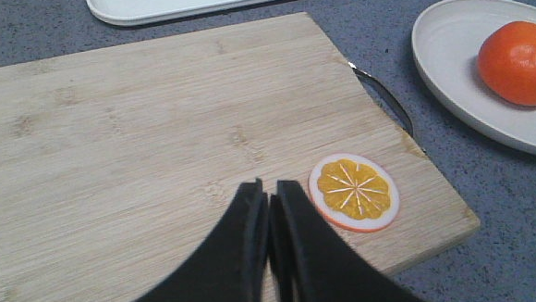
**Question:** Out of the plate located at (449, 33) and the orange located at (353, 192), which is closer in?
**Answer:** the orange

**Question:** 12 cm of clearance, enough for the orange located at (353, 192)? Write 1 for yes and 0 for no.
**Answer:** 1

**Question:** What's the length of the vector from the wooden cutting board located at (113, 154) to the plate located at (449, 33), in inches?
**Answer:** 13.0 in

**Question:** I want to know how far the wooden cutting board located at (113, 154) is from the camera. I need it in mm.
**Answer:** 296 mm

